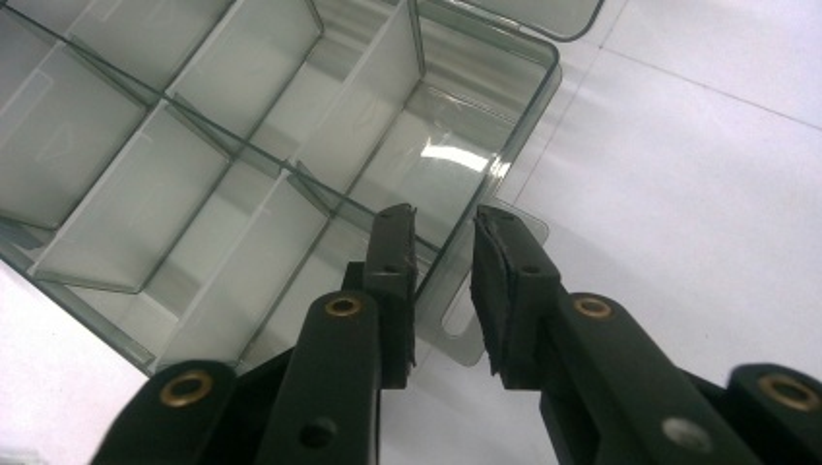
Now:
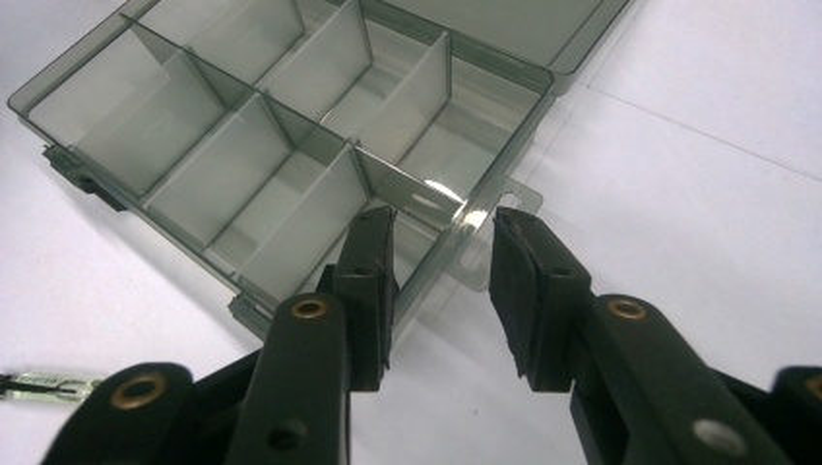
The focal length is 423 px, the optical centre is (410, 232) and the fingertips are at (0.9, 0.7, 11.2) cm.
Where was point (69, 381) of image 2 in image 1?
out of view
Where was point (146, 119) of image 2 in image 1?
[36, 135]
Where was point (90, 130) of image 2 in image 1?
out of view
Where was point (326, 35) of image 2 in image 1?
[250, 6]
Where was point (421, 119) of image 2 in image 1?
[387, 108]
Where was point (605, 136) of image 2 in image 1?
[625, 115]
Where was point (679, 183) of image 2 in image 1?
[720, 174]
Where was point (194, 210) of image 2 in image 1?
[120, 242]
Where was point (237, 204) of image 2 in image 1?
[172, 231]
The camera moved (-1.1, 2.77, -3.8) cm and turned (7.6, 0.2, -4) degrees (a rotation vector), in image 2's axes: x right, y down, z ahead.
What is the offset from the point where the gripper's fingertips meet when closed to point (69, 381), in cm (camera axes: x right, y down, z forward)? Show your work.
Same point in image 1: out of view, so can't triangulate
Estimated depth ≈ 16.6 cm
Right of the camera = (x - centre x) * depth / focal length = (69 - 410) * 16.6 / 423 = -13.4 cm
Down from the camera = (y - centre y) * depth / focal length = (381 - 232) * 16.6 / 423 = 5.8 cm
Offset = (right, down, depth) - fingertips = (-13.4, 5.8, 16.6) - (0.9, 0.7, 11.2) = (-14.3, 5.1, 5.4) cm
Would the fingertips close on that exact spot? no
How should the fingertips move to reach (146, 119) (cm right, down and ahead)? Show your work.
Same point in image 1: (36, 135)
Lens distortion: small
With the camera's turn undone = (36, 135) rotated by (-7.6, -0.2, 4) degrees = (48, 167)
Parallax in x = 48 - 146 = -98 px
Pixels from centre = 48 - 410 = -362 px
Depth = (focal length * move right - pixels from centre * move ahead) / parallax = (423 * (-1.1) - (-362) * (-3.8)) / (-98) = (-465.3 - 1375.6) / (-98) = -1840.9 / (-98) = 18.8 cm
Right of the camera = (x - centre x) * depth / focal length = (146 - 410) * 18.8 / 423 = -11.7 cm
Down from the camera = (y - centre y) * depth / focal length = (119 - 232) * 18.8 / 423 = -5.0 cm
Offset = (right, down, depth) - fingertips = (-11.7, -5.0, 18.8) - (0.9, 0.7, 11.2) = (-12.6, -5.7, 7.6) cm
Would the fingertips close on that exact spot? no
